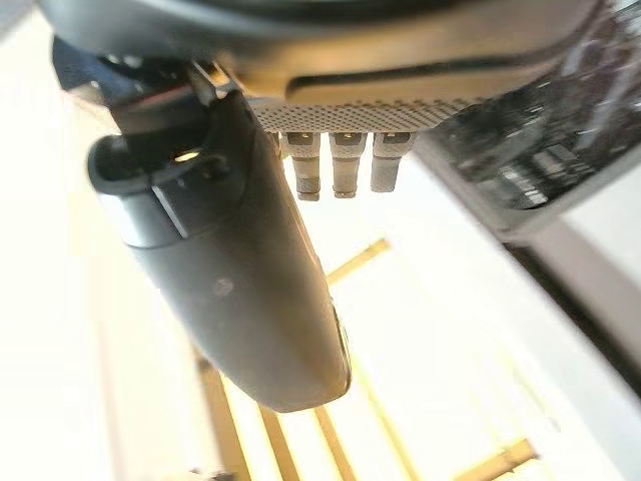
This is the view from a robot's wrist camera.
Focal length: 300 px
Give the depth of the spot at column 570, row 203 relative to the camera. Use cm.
29.8 cm
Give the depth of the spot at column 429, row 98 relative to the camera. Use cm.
6.5 cm
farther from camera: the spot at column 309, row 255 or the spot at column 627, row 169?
the spot at column 627, row 169
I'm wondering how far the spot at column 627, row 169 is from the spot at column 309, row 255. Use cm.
37.9 cm
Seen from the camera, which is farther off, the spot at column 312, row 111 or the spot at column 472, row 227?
the spot at column 472, row 227
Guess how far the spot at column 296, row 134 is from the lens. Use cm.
13.1 cm
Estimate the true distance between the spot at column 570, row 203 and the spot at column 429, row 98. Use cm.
32.4 cm
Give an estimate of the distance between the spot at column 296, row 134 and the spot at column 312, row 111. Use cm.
4.8 cm
